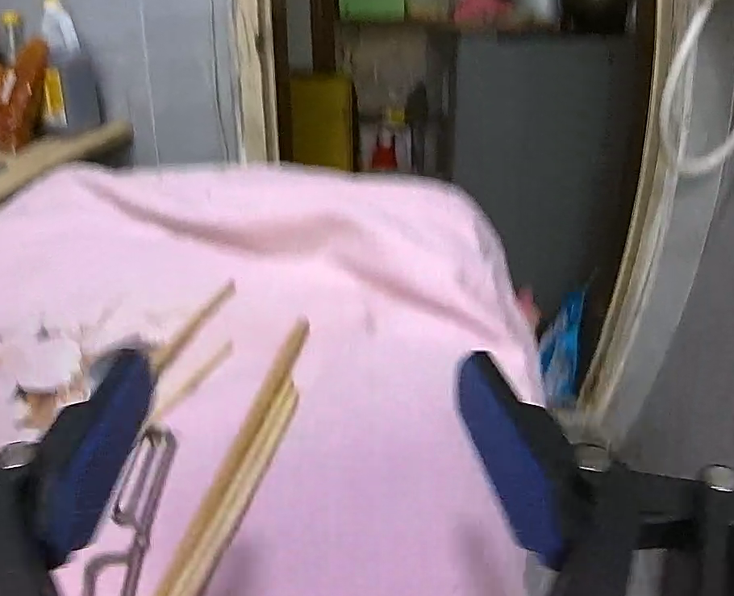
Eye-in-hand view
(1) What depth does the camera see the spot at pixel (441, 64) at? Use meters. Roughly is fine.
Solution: 1.17 meters
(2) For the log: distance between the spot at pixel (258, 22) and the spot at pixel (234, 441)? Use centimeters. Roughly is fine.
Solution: 69 centimeters
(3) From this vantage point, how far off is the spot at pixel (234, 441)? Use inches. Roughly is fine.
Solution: 9 inches
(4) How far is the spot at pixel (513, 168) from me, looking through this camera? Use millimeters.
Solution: 1124 millimeters
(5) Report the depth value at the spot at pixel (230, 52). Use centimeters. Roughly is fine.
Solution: 70 centimeters
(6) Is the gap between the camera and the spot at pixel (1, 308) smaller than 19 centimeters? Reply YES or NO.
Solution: NO
